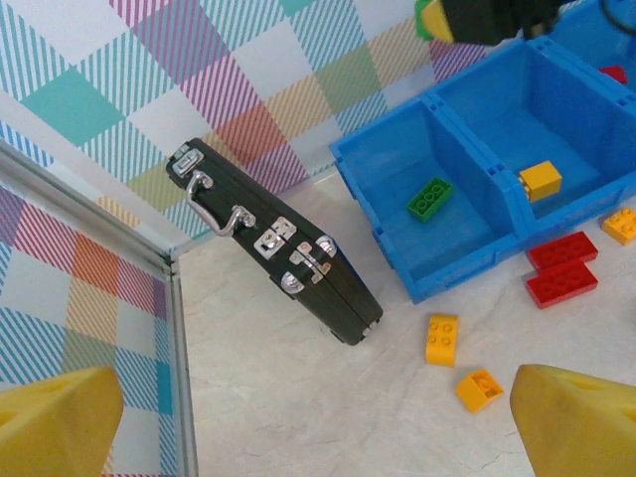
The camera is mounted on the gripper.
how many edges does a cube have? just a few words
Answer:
twelve edges
Please estimate the real-world length of the black case at (288, 258), taking its longest visible dimension.
Answer:
33.9 cm.
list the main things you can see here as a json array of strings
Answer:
["black case", "blue bins", "green brick", "red bricks", "yellow-orange bricks", "yellow gripper fingers"]
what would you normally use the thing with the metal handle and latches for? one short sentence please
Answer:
it's normally used for carrying and protecting things inside it.
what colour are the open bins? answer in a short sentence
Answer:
the open bins are blue.
